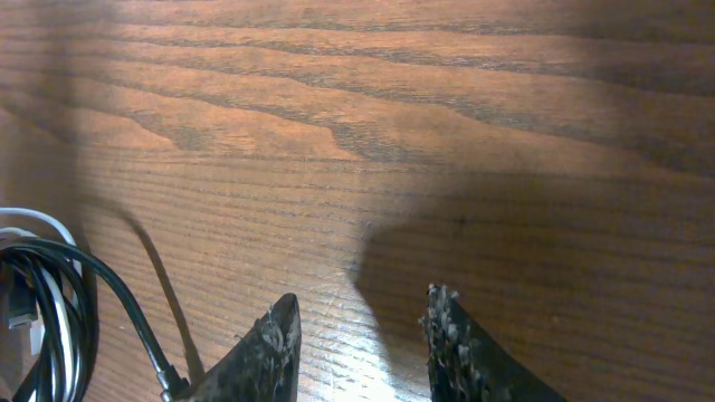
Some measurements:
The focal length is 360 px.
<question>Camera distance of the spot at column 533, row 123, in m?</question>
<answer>0.108 m</answer>
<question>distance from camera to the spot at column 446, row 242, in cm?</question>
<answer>11.3 cm</answer>
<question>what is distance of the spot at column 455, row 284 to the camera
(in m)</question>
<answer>0.111 m</answer>
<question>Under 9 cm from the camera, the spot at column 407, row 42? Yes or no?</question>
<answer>No</answer>
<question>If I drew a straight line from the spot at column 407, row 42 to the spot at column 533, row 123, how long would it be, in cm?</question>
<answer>5.1 cm</answer>
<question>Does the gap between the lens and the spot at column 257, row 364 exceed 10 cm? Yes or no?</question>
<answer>No</answer>
